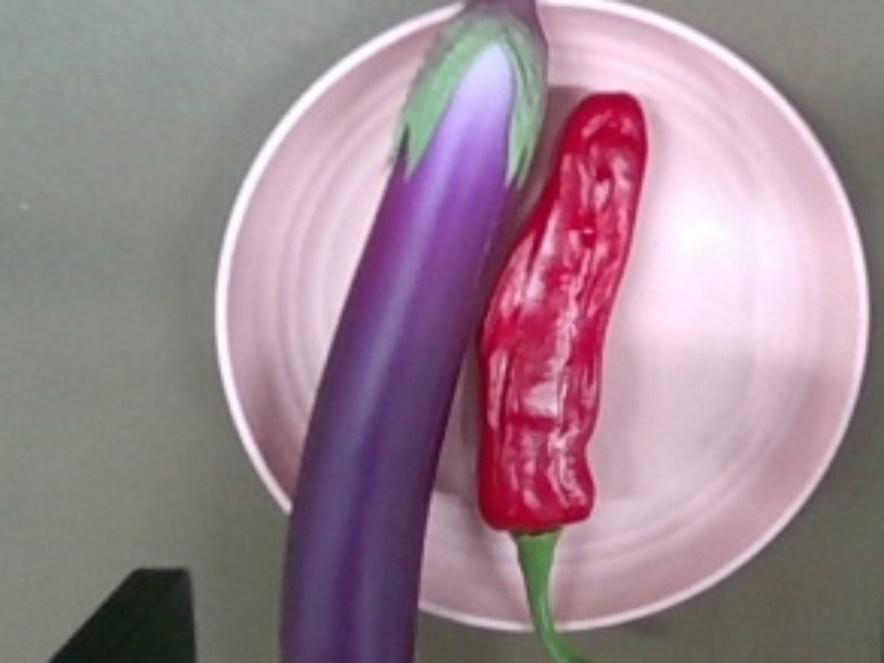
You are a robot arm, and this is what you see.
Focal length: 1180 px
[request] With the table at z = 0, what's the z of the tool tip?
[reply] 0.221 m.
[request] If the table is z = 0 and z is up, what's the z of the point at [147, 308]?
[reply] 0.000 m.
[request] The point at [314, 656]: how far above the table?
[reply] 0.072 m.
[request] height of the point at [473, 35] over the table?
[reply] 0.053 m.
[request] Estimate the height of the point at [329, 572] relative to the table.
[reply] 0.070 m.
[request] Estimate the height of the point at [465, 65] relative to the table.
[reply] 0.056 m.
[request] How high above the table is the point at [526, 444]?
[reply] 0.044 m.
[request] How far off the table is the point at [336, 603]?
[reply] 0.072 m.
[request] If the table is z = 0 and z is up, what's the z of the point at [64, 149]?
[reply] 0.000 m.
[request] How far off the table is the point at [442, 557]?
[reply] 0.015 m.
